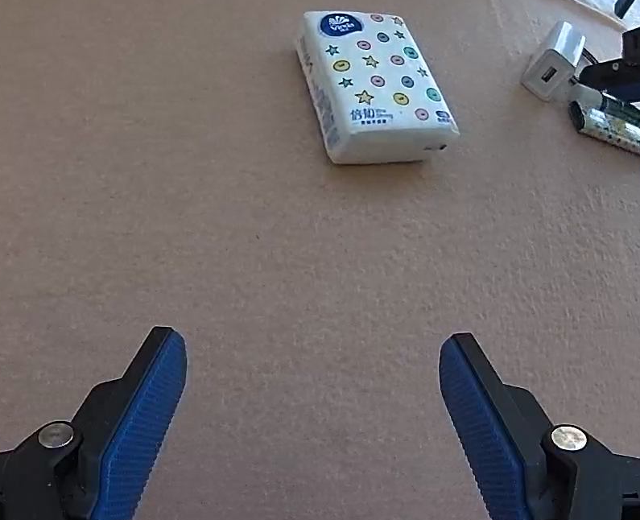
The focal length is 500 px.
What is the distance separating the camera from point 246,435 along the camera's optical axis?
0.521 feet

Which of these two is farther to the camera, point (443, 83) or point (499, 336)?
point (443, 83)

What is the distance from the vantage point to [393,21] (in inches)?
8.76

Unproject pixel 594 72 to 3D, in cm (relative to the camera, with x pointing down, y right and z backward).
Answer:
(-11.9, 18.4, -27.6)

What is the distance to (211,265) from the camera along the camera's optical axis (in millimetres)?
179

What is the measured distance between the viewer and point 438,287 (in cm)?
20.3

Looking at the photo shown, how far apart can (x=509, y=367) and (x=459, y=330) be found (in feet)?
0.095

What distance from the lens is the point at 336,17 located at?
21.1 cm

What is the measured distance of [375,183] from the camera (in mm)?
214

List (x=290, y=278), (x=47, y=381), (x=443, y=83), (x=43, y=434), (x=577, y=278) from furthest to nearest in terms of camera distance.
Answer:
1. (x=443, y=83)
2. (x=577, y=278)
3. (x=290, y=278)
4. (x=47, y=381)
5. (x=43, y=434)

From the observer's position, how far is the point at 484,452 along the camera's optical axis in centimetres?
8.6

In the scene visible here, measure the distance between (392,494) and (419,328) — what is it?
6.6cm

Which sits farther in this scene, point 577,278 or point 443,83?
point 443,83

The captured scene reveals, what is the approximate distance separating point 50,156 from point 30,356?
0.263 feet

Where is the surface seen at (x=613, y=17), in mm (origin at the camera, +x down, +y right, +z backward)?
(-232, 295, -387)

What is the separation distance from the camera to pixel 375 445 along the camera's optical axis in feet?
0.557

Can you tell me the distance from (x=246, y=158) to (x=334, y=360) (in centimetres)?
8.9
